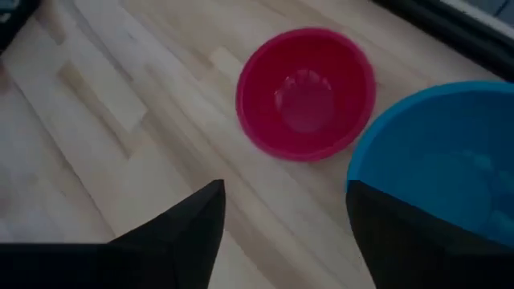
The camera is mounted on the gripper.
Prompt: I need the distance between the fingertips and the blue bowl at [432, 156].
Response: 17.7 centimetres

